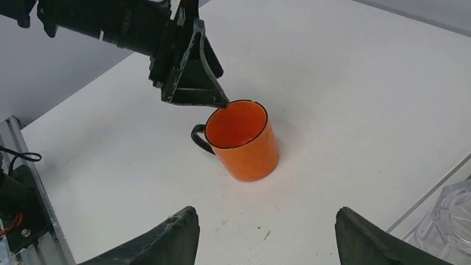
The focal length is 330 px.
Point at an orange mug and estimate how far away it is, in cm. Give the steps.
Location: (238, 132)
Opposite edges: (221, 160), (267, 114)
Size in pixels = sqrt((267 - 221)^2 + (160 - 114)^2) = 65 px
Physical size: about 8.8 cm
Distance from the camera = focal length * physical size / size in pixels = 330 * 8.8 / 65 = 44.7 cm
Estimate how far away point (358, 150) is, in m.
0.468
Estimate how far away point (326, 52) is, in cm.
60.6
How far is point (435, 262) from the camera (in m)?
0.086
